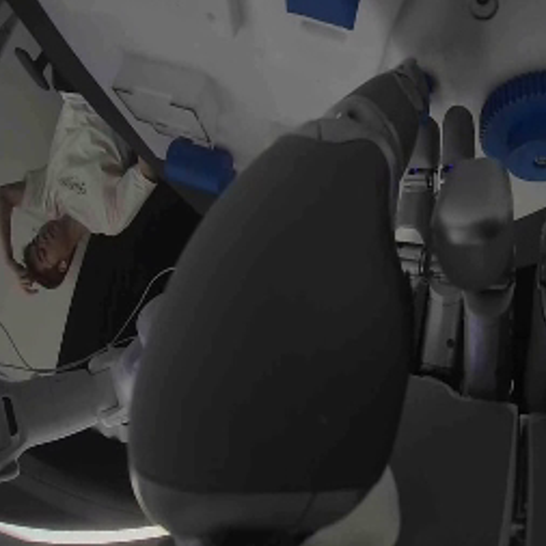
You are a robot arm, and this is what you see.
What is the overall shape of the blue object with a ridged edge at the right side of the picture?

Round, like a disc

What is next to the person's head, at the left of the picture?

The person's hand

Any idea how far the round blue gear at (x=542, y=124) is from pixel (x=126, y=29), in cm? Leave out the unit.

22.5

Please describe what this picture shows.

The picture shows a close view of a robotic hand with dark and metallic grey fingers over a pale surface holding several blue objects, with a person in a white shirt visible at the left.

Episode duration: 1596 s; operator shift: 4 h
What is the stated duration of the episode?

The stated duration of the episode is 1596 s.

